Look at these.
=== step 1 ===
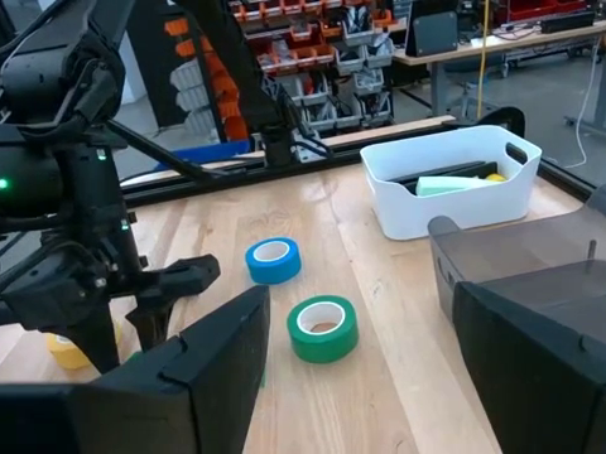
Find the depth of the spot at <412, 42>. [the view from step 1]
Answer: 212.3 centimetres.
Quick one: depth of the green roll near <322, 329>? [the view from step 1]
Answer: 35.5 centimetres.
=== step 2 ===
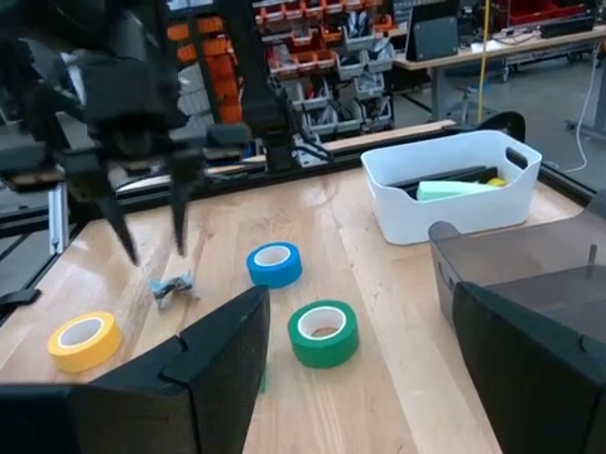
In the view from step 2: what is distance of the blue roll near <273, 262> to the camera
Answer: 47.5 centimetres.
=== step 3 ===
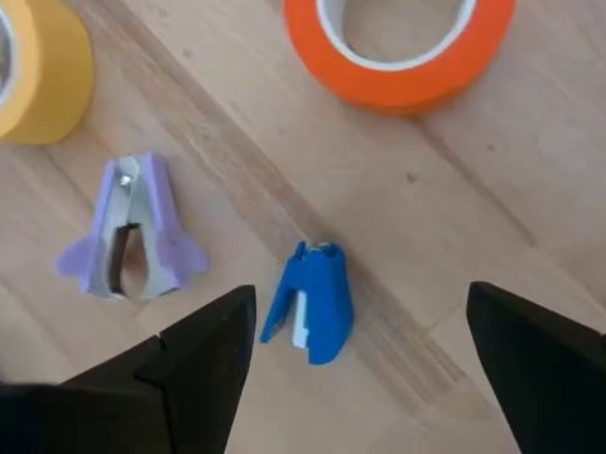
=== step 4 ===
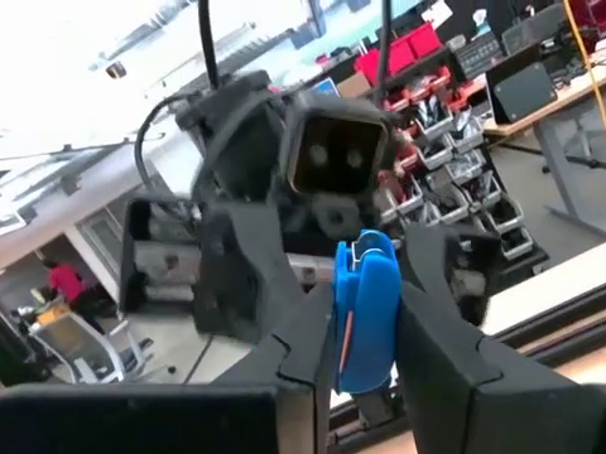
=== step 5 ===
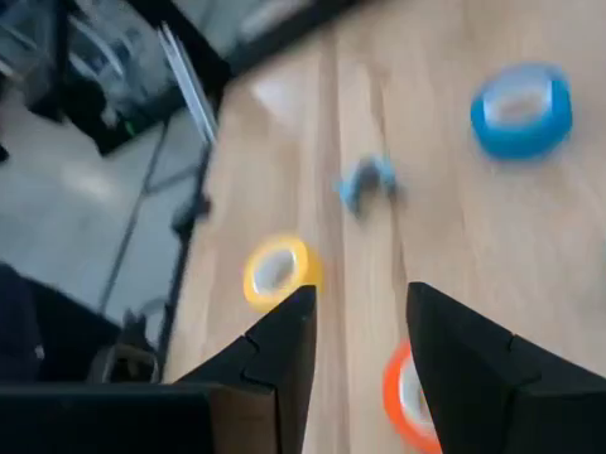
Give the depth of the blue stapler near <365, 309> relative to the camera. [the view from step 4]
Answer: 9.3 centimetres.
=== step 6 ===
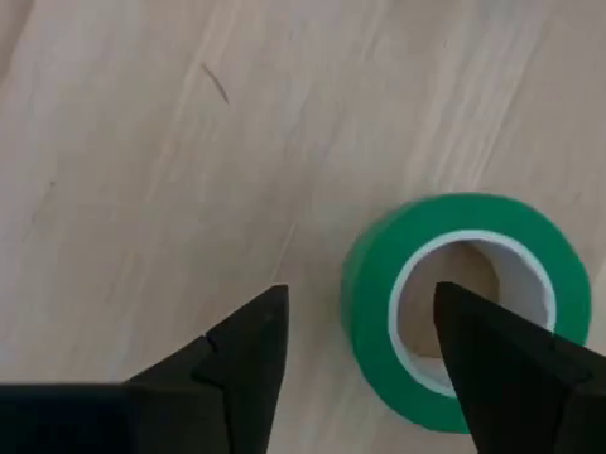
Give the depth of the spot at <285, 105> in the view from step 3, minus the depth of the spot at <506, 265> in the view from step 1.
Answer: -24.5 centimetres.
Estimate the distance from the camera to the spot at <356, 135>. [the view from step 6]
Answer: 12.4 centimetres.
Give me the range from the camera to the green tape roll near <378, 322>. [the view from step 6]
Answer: 10.3 centimetres.
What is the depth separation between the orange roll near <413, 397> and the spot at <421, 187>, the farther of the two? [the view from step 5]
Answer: 9.1 centimetres.
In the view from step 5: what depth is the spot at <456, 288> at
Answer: 25.3 centimetres.
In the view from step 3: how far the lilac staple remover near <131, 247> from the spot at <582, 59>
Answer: 16.7 centimetres.
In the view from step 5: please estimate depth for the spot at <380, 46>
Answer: 43.3 centimetres.
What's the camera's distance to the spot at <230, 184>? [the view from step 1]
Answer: 73.7 centimetres.
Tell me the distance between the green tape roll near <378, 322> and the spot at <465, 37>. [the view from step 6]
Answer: 9.2 centimetres.
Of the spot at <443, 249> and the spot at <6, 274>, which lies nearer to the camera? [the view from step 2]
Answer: The spot at <443, 249>.
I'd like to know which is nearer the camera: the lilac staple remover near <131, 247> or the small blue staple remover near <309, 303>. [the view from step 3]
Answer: The small blue staple remover.
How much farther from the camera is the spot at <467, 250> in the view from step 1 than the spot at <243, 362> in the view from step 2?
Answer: 29.1 centimetres.
